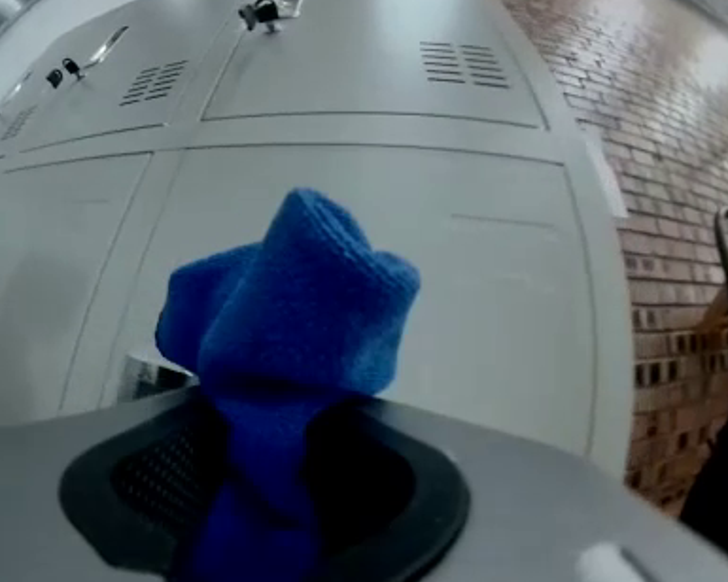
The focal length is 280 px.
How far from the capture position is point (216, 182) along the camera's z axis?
0.154 meters

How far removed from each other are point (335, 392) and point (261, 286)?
3.6 centimetres

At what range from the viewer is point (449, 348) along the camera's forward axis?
0.139m

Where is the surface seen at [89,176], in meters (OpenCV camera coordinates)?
(-0.220, -0.090, 0.150)

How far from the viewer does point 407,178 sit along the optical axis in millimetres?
162

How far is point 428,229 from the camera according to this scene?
6.05 inches

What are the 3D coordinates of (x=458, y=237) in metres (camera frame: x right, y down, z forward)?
(0.050, -0.027, 0.154)

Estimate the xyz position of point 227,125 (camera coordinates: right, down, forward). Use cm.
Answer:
(-9.3, -12.0, 16.8)

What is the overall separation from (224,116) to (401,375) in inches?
8.23

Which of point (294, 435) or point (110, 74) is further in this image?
point (110, 74)

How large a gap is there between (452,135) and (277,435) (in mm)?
189

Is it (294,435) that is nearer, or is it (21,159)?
(294,435)

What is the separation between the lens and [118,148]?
0.522ft

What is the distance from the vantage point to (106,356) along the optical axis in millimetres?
121

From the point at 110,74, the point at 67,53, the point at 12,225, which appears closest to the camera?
the point at 12,225

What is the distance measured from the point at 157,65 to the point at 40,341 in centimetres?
30.0

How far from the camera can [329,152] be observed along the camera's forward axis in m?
0.164

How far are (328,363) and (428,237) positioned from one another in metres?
0.102

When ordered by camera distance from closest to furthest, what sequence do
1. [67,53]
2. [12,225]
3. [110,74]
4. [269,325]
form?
[269,325] → [12,225] → [110,74] → [67,53]

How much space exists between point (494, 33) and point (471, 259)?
24.7 cm

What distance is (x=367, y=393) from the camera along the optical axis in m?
0.089

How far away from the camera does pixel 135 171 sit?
6.04 inches

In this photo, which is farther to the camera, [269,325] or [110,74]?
[110,74]
